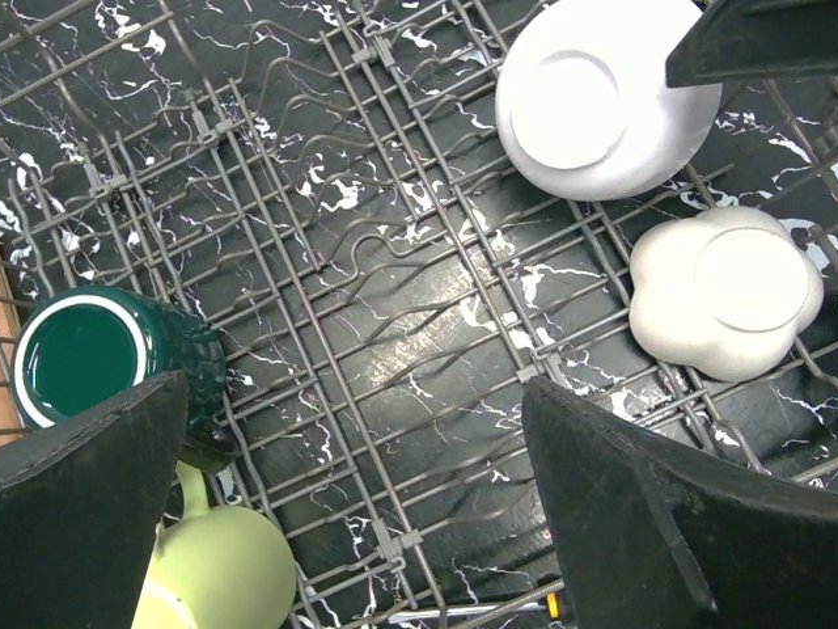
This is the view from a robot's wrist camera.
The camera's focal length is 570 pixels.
**Question:** For the pale yellow-green mug @ 219,582 to reach the white bowl @ 601,131, which vertical direction in the image does it need to move?
**Answer:** up

**Question:** Does shifting the dark green mug @ 108,337 leftward increase its distance from the gripper? True or false?
**Answer:** True.

**Question:** Which is it in the photo: is the white bowl @ 601,131 to the left or to the right of the pale yellow-green mug @ 219,582?
**Answer:** right

